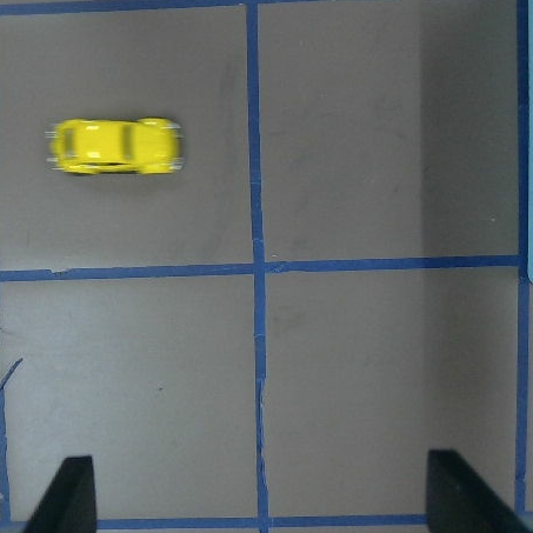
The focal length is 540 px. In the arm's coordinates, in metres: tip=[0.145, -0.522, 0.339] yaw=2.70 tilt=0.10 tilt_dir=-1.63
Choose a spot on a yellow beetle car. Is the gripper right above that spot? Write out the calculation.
Yellow beetle car: pixel (85, 146)
Going straight down, the gripper lands at: (244, 327)
Gap right in the image ≈ -0.135 m
Gap up in the image ≈ 0.164 m
Image right, in the arm's axes = (cos(yaw), sin(yaw)) = (cos(2.70), sin(2.70)) = (-0.904, 0.427)
Image up, in the arm's axes = (-sin(yaw), cos(yaw)) = (-0.427, -0.904)
Move = gap right * image right + gap up * image up = -0.135 * (-0.904, 0.427) + 0.164 * (-0.427, -0.904) = (0.052, -0.206) m
Goal = tip + move = (0.145, -0.522) + (0.052, -0.206) = (0.197, -0.728) m
Distance to move = sqrt(0.052^2 + (-0.206)^2) = 0.212 m
Lined up (within 0.02 m)? 0.212 >= 0.02, so no
